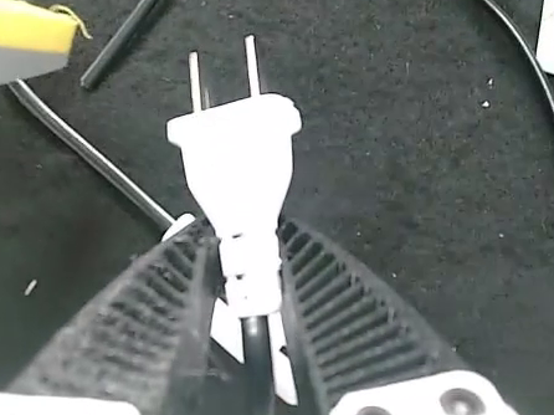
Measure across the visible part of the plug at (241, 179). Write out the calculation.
Real span ≈ 2.2 cm
Edges: (194, 196), (293, 161)
Span in the image = sqrt((293 - 194)^2 + (196 - 161)^2) = 105 px
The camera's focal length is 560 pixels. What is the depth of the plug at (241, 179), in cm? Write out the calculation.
Depth = focal length * real span / span in the image = 560 * 2.2 / 105 = 11.7 cm
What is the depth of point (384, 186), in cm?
17.6
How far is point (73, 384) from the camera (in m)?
0.08
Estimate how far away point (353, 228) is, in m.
0.17
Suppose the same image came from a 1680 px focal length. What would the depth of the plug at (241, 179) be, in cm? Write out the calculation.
Depth = focal length * real span / span in the image = 1680 * 2.2 / 105 = 35.2 cm
